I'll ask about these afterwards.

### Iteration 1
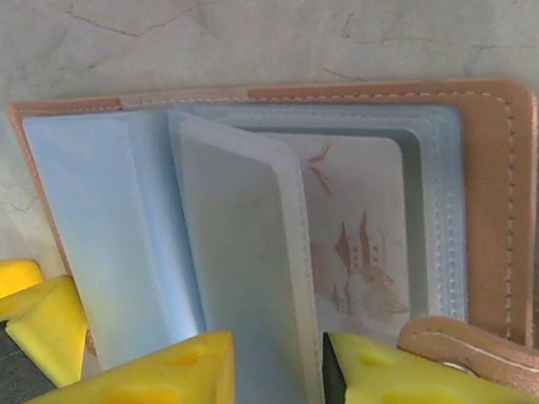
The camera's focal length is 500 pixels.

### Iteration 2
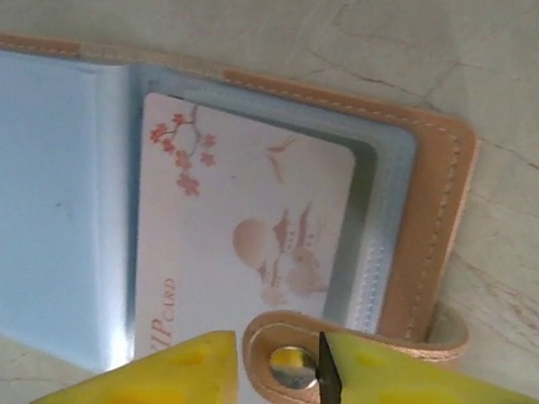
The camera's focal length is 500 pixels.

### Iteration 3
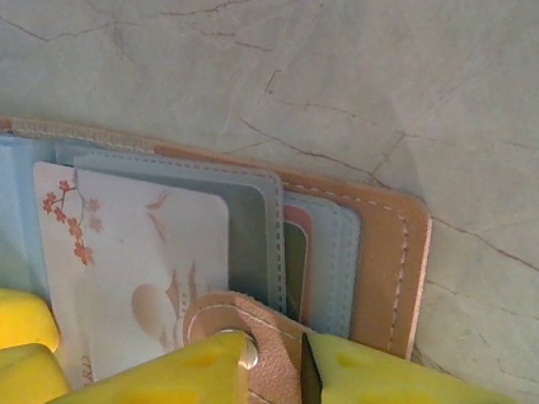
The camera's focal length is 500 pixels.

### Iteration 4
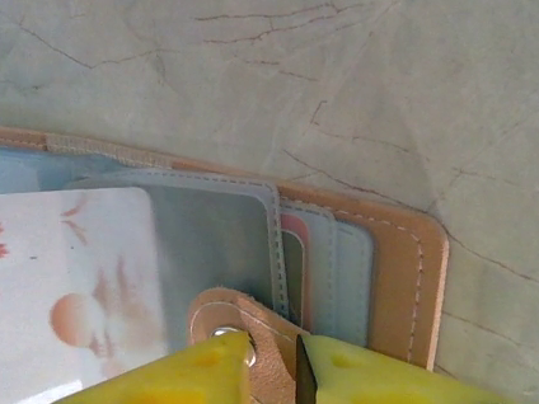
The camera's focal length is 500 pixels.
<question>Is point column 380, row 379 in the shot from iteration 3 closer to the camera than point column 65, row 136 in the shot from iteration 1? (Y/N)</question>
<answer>Y.</answer>
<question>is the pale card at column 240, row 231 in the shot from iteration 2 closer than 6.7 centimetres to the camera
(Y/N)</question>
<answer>N.</answer>
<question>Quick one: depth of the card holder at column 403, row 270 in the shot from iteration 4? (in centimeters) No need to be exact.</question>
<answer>~8 centimetres.</answer>
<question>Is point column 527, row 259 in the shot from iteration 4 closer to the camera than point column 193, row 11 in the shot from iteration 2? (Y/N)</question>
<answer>Y.</answer>
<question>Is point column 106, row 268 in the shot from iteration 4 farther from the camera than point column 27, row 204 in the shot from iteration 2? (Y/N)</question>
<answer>N.</answer>
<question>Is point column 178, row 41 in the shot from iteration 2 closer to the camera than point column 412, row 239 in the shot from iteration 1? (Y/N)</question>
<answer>N.</answer>
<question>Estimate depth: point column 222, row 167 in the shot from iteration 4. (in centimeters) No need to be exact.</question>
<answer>~10 centimetres.</answer>
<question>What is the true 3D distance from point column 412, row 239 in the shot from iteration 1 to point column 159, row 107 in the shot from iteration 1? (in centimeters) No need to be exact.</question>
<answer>~7 centimetres.</answer>
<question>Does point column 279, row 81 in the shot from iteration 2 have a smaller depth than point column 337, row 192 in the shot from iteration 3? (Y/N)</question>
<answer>N.</answer>
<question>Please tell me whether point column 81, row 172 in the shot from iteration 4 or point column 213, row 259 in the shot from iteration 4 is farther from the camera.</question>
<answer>Point column 81, row 172 in the shot from iteration 4.</answer>
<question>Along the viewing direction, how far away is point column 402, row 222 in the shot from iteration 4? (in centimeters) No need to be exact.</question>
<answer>~8 centimetres.</answer>
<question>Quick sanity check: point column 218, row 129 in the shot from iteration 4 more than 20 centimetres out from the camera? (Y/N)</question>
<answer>N.</answer>
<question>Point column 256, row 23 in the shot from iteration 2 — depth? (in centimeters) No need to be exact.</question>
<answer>~11 centimetres.</answer>
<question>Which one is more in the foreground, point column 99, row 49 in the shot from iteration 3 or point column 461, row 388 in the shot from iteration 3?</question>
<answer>Point column 461, row 388 in the shot from iteration 3.</answer>
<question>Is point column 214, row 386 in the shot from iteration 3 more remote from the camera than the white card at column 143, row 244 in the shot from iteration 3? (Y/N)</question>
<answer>N.</answer>
